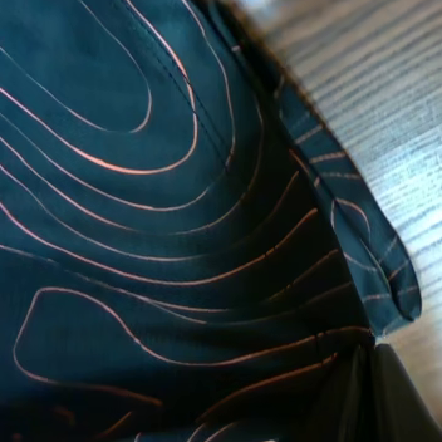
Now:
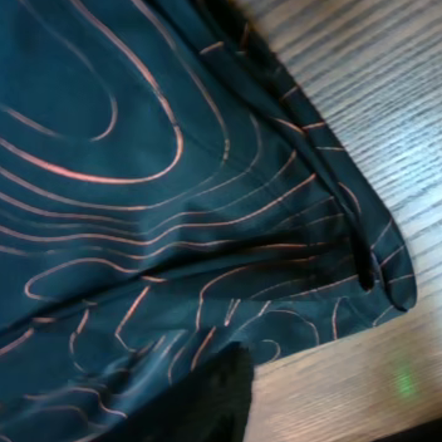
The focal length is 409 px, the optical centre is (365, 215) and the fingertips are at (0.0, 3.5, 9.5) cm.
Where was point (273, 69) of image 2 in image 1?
[303, 114]
